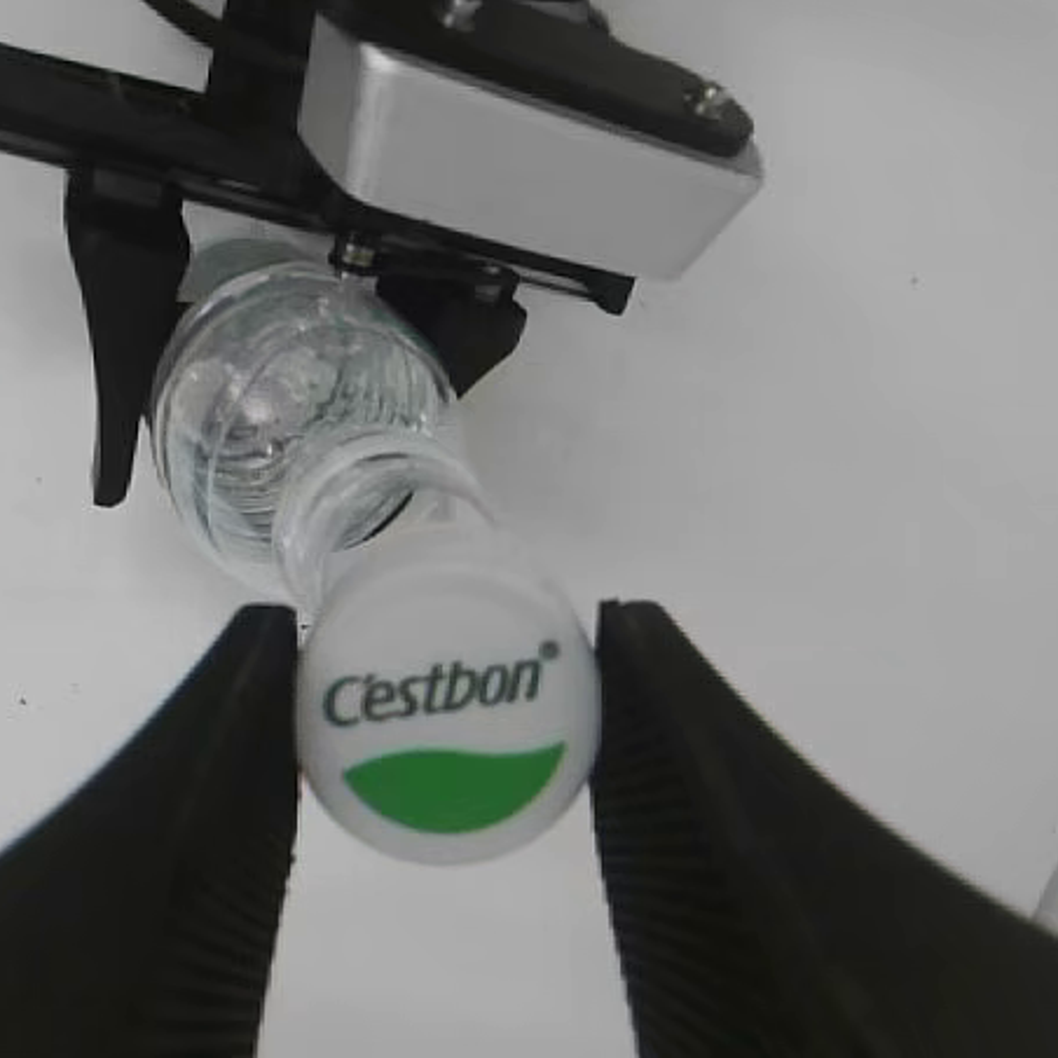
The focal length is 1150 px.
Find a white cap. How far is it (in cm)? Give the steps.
Location: (448, 701)
Opposite edges: (448, 527), (448, 862)
Apparent size = 862 - 527 = 335 px
True size ≈ 3.2 cm
Depth = focal length · true size / apparent size = 1150 · 3.2 / 335 = 11.0 cm
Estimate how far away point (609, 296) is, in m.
0.278
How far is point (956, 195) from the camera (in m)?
0.360
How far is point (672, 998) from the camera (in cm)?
9.0
